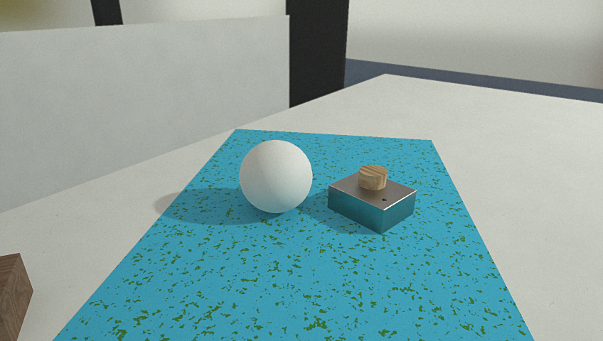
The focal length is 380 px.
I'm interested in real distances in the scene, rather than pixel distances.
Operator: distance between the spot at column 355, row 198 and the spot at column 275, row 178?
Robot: 7 centimetres
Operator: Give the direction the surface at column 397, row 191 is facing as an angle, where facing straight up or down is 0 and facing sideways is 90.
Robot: 0 deg
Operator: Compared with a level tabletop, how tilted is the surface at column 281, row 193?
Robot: 90 deg
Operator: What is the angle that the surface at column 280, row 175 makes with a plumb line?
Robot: 27 deg
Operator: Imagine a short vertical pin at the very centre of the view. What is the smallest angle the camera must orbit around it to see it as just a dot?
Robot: 65 deg
